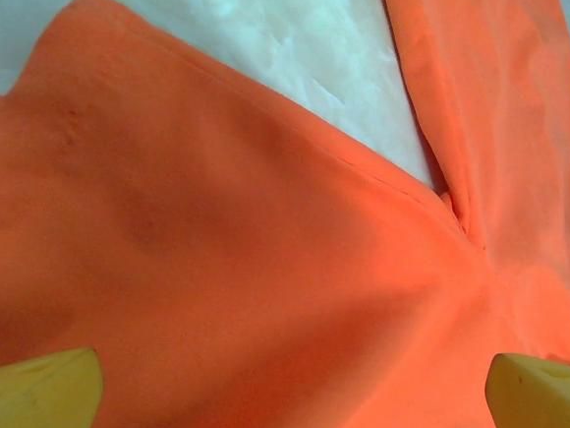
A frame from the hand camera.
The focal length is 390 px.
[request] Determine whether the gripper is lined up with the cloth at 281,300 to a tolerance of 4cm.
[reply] Yes
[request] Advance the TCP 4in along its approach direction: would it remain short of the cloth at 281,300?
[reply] No
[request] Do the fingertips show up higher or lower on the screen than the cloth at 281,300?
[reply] Lower
